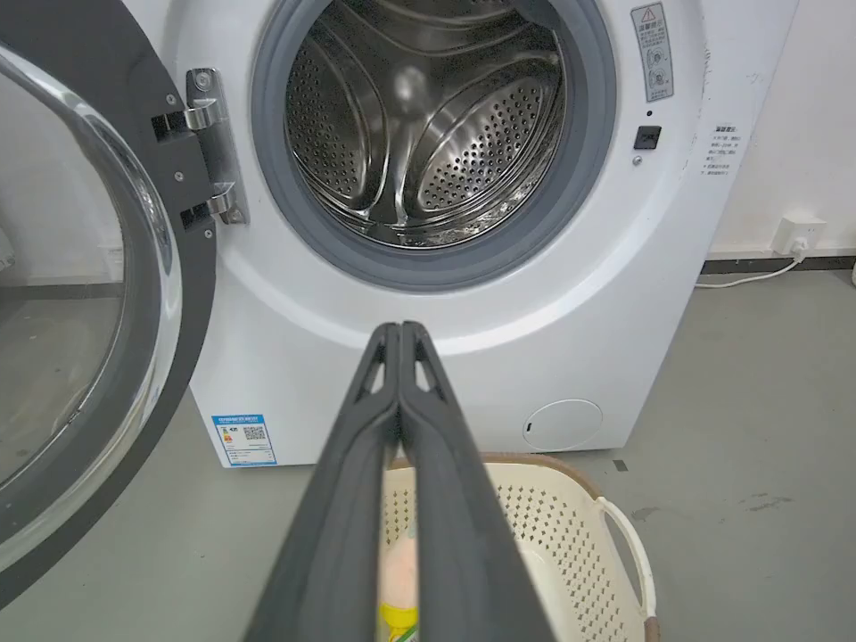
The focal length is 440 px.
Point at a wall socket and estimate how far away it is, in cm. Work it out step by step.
Pixel: (801, 226)
Endpoints: (789, 254), (807, 213)
Size in pixels = sqrt((807 - 789)^2 + (254 - 213)^2) = 45 px
True size ≈ 10.9 cm
Depth = focal length * true size / size in pixels = 440 * 10.9 / 45 = 106.6 cm
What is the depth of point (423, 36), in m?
0.652
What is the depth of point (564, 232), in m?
0.466
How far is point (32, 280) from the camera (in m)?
0.273
